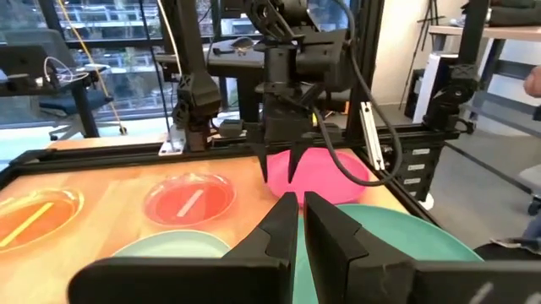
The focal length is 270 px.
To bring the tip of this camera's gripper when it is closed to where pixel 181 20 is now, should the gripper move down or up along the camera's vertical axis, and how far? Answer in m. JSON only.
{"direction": "up", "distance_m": 0.263}

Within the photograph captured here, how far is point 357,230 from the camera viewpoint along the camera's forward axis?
7.1 cm

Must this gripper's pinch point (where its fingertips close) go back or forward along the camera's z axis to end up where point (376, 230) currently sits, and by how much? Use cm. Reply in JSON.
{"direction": "forward", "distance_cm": 26.1}

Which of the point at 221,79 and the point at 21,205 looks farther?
the point at 221,79

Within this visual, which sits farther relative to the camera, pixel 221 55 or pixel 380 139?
pixel 221 55

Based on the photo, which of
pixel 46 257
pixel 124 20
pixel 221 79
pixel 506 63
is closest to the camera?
pixel 46 257

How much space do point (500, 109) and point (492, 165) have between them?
1.582 ft

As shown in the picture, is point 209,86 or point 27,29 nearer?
point 209,86

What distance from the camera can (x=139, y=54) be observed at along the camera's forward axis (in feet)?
8.952

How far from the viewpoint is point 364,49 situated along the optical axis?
0.543m

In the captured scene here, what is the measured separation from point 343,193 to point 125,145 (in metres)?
0.494

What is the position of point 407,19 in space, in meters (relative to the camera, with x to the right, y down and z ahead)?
(1.481, -1.494, 2.976)

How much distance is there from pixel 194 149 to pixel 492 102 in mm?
2646

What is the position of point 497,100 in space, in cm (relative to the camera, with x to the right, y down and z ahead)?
(183.5, -44.9, 221.1)

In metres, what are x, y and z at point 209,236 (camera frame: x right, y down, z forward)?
(-0.087, 0.111, 0.374)

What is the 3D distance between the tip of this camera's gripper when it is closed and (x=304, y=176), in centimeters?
43.2

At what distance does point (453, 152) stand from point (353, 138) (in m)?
2.168

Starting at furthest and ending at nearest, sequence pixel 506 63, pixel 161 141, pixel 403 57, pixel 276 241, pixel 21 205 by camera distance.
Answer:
pixel 403 57 → pixel 506 63 → pixel 161 141 → pixel 21 205 → pixel 276 241

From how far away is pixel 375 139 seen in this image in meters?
0.575

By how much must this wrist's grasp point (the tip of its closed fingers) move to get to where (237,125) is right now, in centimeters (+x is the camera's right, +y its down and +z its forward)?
(-6.3, -6.4, 30.7)

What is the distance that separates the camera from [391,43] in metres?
3.088

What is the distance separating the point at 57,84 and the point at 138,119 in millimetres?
1368

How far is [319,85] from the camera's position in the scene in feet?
1.207

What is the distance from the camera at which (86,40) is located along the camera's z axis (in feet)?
8.625

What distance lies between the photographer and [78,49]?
104.21 inches

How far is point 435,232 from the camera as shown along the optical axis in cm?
34.9

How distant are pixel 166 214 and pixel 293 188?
0.221 m
